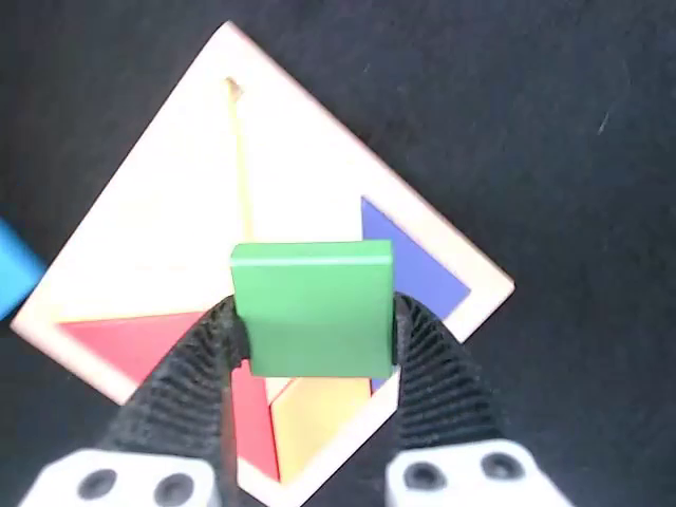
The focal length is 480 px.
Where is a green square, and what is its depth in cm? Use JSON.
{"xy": [311, 306], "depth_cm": 11.8}
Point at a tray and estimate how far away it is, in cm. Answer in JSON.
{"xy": [486, 280], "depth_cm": 15.8}
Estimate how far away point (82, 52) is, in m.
0.151
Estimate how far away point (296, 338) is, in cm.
12.2
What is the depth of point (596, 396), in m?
0.173
